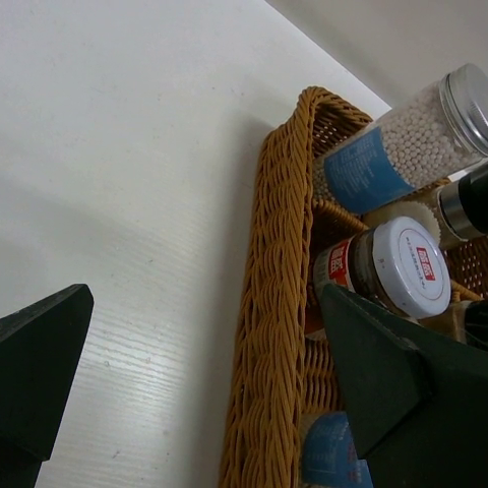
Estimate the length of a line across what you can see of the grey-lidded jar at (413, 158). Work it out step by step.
Physical size ≈ 5.7 cm
Edge pixels: (388, 111), (428, 185)
Size in the image = √((428 − 388)² + (185 − 111)²) = 84 px
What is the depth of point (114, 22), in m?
0.309
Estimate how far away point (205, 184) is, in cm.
30.1
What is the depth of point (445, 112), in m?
0.234
